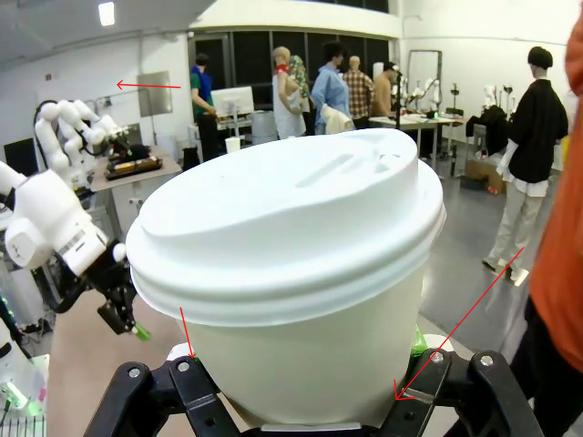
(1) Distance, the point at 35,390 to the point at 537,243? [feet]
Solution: about 12.2 ft
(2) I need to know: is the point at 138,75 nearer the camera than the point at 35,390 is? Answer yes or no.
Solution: no
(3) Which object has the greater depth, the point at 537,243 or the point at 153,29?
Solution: the point at 153,29
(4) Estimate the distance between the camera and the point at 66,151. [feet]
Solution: about 7.7 ft
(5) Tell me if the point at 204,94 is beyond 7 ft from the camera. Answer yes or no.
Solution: yes
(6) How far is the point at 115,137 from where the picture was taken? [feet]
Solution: about 6.5 ft
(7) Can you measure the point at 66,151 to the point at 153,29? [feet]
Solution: about 13.1 ft
